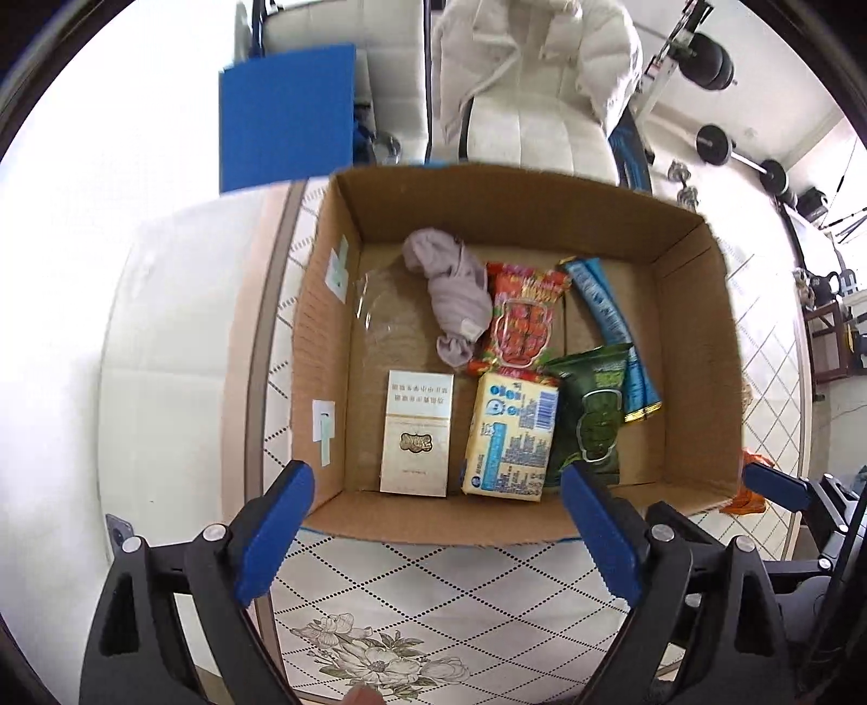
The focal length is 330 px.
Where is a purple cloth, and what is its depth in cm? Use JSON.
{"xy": [453, 270], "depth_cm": 25.5}
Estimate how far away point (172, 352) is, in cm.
29.9
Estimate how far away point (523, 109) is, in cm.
72.8
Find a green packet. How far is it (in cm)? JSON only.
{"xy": [588, 422], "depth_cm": 24.1}
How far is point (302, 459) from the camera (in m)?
0.19
